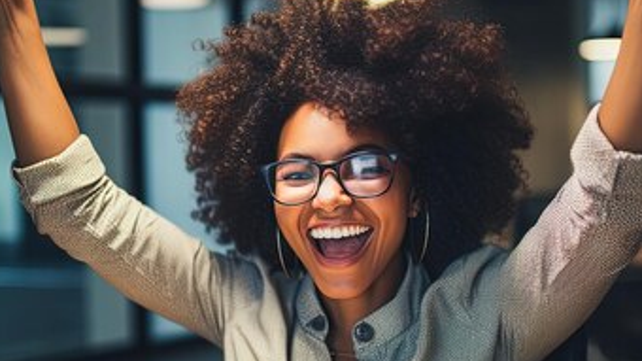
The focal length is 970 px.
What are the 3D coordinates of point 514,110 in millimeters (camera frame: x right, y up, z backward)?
(316, 114, -1578)

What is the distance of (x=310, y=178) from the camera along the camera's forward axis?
1394 millimetres

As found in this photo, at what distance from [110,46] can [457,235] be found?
187 inches

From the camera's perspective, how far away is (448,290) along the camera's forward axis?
1.38 metres

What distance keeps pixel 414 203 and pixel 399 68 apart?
8.1 inches

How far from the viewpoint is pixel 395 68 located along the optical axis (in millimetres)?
1490

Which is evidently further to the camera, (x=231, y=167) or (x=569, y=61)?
(x=569, y=61)

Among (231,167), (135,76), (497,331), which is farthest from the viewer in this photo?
(135,76)

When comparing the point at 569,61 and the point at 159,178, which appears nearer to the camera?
the point at 159,178

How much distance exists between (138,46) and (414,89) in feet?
15.8

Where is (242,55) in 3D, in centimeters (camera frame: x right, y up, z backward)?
(-13, 20, -161)

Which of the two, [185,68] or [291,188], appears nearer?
[291,188]

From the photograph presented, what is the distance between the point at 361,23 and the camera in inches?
59.3

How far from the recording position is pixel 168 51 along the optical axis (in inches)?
250

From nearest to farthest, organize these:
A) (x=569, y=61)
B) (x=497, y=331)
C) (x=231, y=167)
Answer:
(x=497, y=331) < (x=231, y=167) < (x=569, y=61)

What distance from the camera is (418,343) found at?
1348 millimetres

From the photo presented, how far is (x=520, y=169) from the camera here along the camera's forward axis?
163cm

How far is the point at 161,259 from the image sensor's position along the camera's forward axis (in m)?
1.47

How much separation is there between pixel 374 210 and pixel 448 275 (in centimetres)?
15

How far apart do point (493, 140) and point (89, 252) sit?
0.66 m

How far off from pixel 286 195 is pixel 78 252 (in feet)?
1.07

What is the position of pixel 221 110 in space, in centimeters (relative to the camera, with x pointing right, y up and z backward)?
(-16, 11, -161)

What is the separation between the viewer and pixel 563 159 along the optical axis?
362 inches
